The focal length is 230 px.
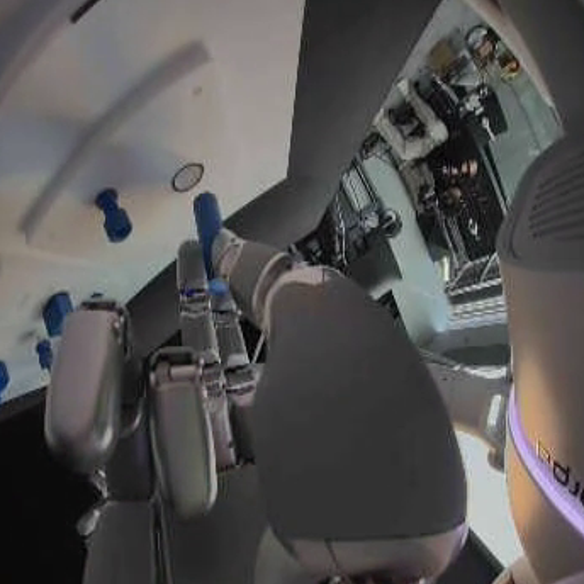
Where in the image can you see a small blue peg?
(207, 226)

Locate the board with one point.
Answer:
(65,75)

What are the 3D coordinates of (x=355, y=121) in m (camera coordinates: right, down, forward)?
(0.070, -0.150, 0.224)

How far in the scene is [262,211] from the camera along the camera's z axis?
0.288m

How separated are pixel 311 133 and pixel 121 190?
0.535ft

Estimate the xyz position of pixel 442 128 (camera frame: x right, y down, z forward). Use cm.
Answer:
(150.0, -135.3, 184.7)

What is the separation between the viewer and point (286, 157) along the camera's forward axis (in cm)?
20.6

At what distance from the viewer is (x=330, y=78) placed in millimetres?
142

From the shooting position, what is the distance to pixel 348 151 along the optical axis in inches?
11.46

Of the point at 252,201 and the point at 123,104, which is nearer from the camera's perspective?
the point at 123,104

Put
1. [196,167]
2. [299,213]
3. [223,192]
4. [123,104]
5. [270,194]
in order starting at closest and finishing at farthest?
[123,104] < [196,167] < [223,192] < [270,194] < [299,213]

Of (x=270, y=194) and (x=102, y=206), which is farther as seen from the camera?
(x=270, y=194)

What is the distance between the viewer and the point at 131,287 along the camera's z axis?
0.201 m

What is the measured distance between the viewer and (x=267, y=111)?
0.135m

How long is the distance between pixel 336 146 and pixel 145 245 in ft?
0.734

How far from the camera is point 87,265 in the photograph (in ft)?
0.387

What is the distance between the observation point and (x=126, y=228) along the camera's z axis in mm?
94

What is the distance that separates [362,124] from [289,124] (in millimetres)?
122

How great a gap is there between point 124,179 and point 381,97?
23.8cm
